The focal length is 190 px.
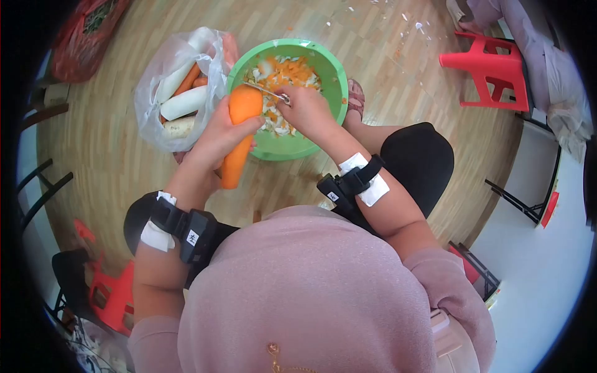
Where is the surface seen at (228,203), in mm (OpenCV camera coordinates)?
(-302, 76, 675)

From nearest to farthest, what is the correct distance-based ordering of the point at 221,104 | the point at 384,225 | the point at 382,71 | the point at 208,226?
the point at 208,226
the point at 221,104
the point at 384,225
the point at 382,71

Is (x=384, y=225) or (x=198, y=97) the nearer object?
(x=384, y=225)

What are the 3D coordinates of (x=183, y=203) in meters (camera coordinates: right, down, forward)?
(-0.156, 0.025, 0.201)

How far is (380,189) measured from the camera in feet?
0.85

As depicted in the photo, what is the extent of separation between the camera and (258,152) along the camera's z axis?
1.666 ft

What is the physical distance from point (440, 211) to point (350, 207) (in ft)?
3.86

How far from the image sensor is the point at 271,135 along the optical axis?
0.60m

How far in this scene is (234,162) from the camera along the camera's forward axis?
10.81 inches

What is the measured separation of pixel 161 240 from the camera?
0.17 meters

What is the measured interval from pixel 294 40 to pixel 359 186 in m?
0.43

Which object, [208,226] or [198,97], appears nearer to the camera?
[208,226]

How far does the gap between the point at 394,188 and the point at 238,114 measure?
0.25 meters

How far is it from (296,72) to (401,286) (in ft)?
1.96

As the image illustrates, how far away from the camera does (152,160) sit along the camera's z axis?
0.53m

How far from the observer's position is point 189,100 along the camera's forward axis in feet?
1.40

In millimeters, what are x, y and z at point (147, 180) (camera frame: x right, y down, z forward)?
(-621, -10, 544)

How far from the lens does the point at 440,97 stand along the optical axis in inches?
29.17

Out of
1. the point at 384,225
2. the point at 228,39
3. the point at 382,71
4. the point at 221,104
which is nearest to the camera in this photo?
the point at 221,104

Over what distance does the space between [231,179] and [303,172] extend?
1.443ft

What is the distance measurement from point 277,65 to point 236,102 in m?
0.35

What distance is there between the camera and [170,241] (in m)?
0.18

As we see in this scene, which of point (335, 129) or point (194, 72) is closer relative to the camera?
point (335, 129)
